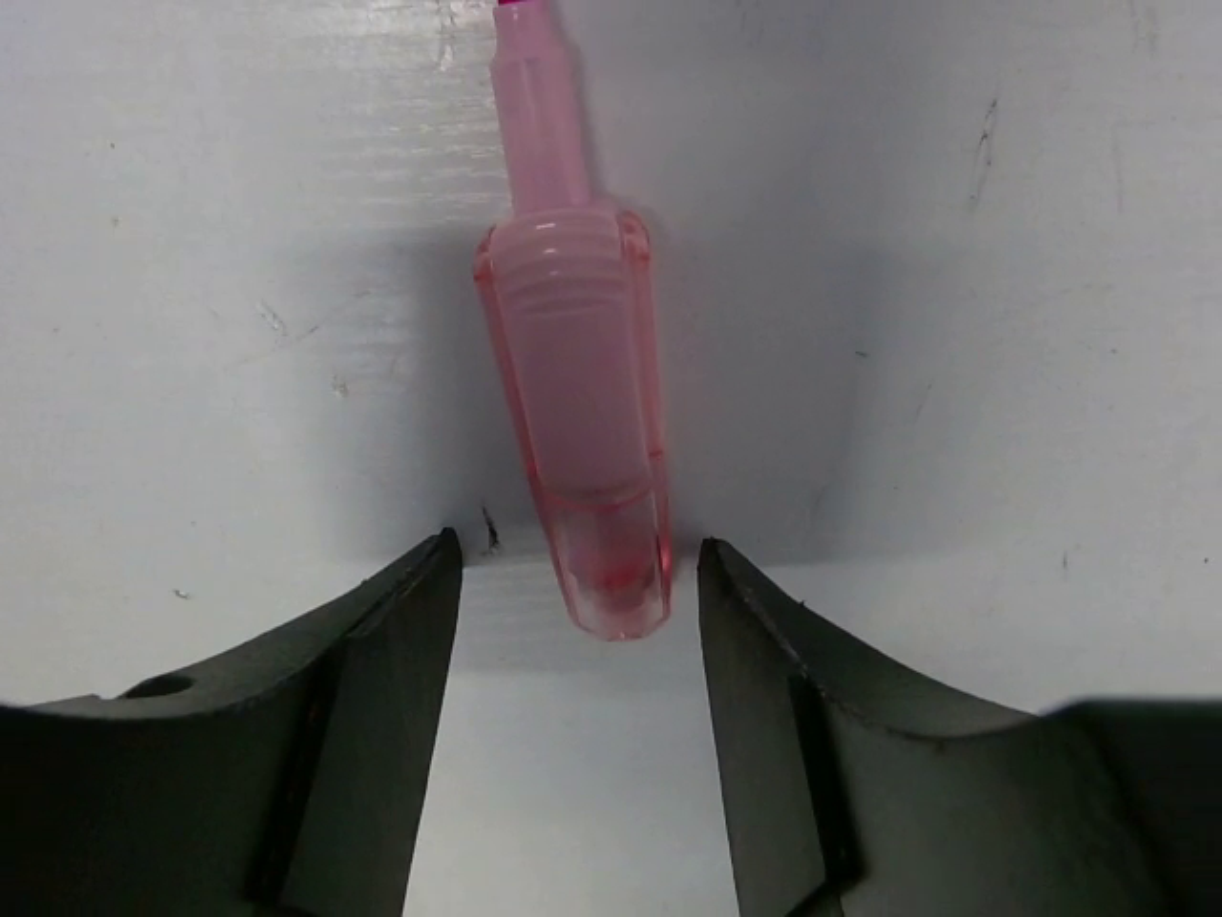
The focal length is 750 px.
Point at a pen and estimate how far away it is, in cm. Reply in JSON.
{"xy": [562, 268], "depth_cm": 11.0}
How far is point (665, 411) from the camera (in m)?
0.134
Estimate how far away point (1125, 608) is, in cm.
15.9
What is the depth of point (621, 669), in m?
0.169
